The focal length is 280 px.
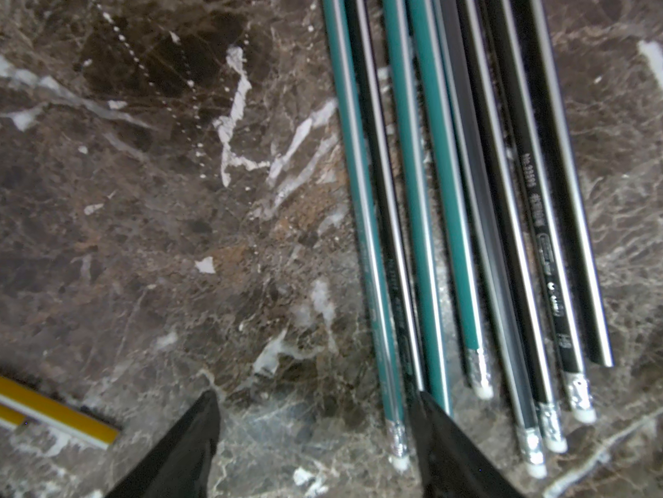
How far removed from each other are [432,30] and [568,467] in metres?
0.169

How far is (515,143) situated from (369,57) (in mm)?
61

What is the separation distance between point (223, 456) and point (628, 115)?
0.648 feet

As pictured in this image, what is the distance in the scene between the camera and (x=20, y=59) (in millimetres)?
94

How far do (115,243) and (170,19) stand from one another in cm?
7.9

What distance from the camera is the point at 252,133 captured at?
0.333 feet

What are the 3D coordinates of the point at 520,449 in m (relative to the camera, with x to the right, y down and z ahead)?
(0.076, 0.076, 0.119)

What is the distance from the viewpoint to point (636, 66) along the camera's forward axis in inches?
4.25

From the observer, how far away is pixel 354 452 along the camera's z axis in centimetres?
11.5

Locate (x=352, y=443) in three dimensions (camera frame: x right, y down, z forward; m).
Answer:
(0.008, 0.074, 0.115)

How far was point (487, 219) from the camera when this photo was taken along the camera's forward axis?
0.108m

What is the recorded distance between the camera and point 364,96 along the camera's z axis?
10.2 centimetres

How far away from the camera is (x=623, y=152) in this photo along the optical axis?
11.0 cm

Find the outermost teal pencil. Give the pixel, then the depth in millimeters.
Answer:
[360,215], 105 millimeters

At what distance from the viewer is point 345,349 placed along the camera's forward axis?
111 mm
